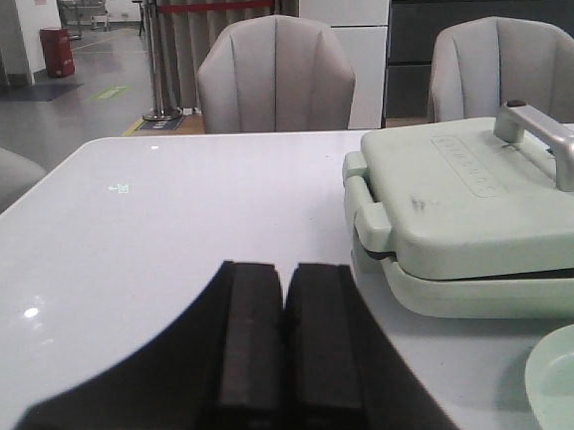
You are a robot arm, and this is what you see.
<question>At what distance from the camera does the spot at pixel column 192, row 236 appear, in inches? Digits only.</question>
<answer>22.2</answer>
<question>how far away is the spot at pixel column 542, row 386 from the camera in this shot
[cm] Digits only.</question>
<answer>33.9</answer>
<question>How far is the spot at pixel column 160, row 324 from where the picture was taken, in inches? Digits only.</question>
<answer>16.5</answer>
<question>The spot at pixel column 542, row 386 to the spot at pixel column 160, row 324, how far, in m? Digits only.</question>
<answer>0.291</answer>
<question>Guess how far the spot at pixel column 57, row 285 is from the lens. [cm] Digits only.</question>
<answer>47.8</answer>
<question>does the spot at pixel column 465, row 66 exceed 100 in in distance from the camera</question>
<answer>no</answer>
